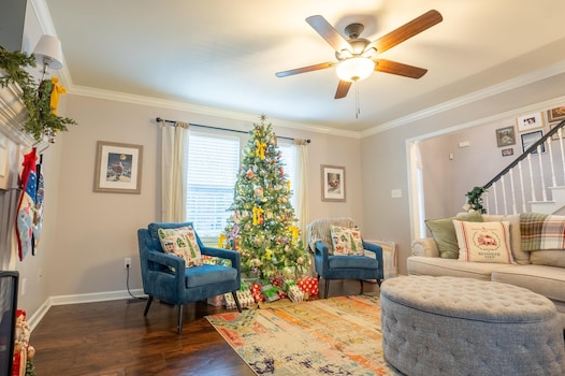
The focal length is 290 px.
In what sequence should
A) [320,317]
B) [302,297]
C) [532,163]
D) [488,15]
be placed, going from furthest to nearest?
[532,163]
[302,297]
[320,317]
[488,15]

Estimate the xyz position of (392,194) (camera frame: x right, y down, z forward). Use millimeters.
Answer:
(1706, 106, 4775)

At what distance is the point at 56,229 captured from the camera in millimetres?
3075

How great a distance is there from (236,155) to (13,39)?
2.92 metres

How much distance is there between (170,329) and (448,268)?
269cm

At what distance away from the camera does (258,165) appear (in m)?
3.71

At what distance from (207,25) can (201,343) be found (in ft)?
8.20

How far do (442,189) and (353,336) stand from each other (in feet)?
16.4

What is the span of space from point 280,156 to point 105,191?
2.20 metres

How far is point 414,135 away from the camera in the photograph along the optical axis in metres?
4.52

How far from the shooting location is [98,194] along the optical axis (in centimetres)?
332

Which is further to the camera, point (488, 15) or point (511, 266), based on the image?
point (511, 266)

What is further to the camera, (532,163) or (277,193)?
(532,163)

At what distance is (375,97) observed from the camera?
3.87m

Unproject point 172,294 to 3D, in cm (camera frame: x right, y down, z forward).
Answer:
(-96, 93, 250)

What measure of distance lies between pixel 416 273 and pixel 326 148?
8.13ft

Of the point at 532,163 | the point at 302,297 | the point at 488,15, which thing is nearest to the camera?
the point at 488,15

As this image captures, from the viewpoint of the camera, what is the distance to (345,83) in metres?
2.73

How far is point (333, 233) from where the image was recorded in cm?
396

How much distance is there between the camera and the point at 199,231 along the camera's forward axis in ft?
12.8

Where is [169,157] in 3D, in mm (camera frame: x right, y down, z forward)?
(-1446, -390, 3616)

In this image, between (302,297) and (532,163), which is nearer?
(302,297)

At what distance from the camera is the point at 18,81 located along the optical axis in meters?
1.23
